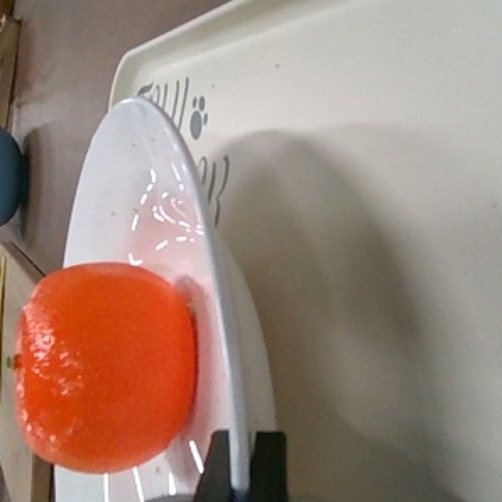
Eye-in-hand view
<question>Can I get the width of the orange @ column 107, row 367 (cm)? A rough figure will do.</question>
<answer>5</answer>
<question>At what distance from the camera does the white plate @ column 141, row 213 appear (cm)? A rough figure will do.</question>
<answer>25</answer>
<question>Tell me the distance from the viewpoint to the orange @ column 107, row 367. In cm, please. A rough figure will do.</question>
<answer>19</answer>
